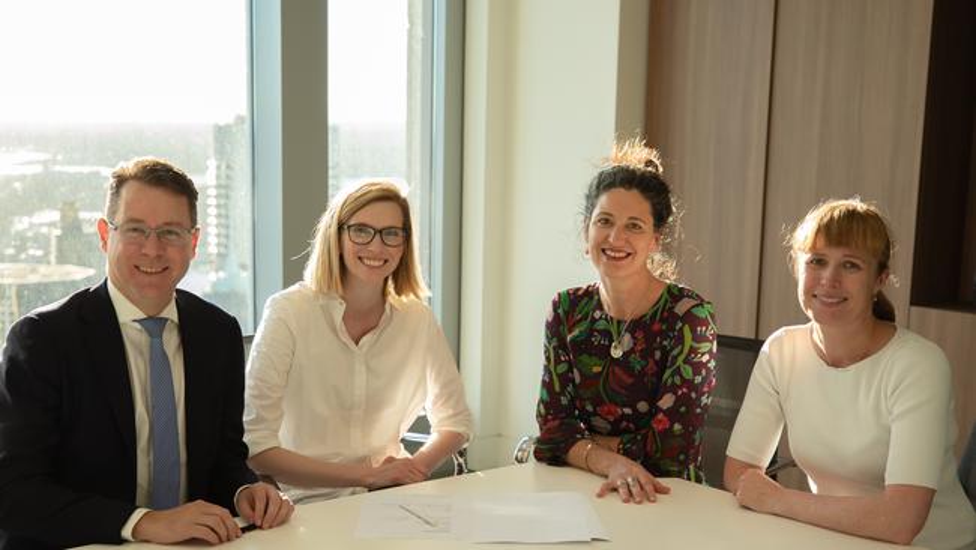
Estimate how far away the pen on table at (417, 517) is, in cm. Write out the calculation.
Edges: (399, 504), (435, 526)
Actual size ≈ 8.0 cm
Size in the image = √((435 - 399)² + (526 - 504)²) = 42 px
Focal length ≈ 1010 px
Depth = focal length · actual size / size in the image = 1010 · 8.0 / 42 = 192.4 cm
